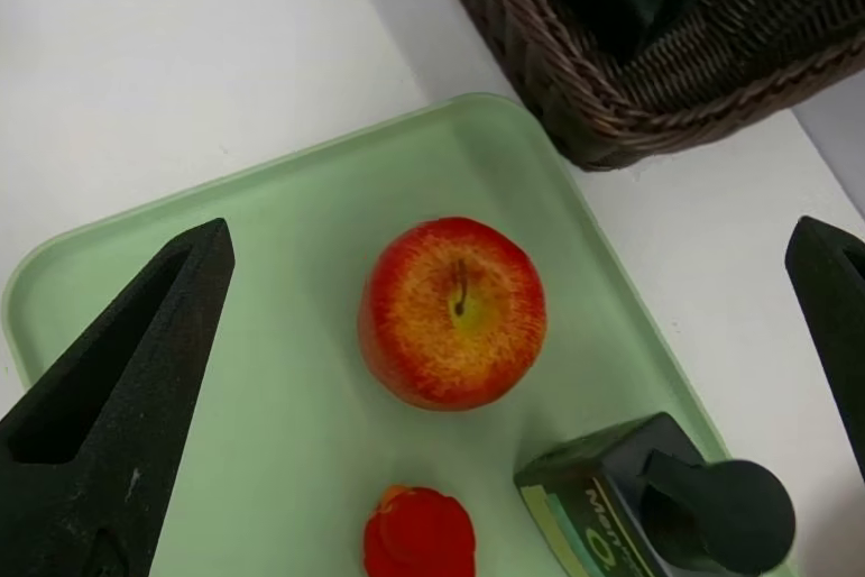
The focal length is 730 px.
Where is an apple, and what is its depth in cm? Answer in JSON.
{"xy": [451, 305], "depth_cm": 28.5}
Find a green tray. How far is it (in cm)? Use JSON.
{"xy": [306, 440], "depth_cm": 31.6}
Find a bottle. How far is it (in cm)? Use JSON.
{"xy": [665, 524], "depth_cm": 21.8}
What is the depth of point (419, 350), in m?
0.272
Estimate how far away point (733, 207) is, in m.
0.407
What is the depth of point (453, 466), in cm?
32.5
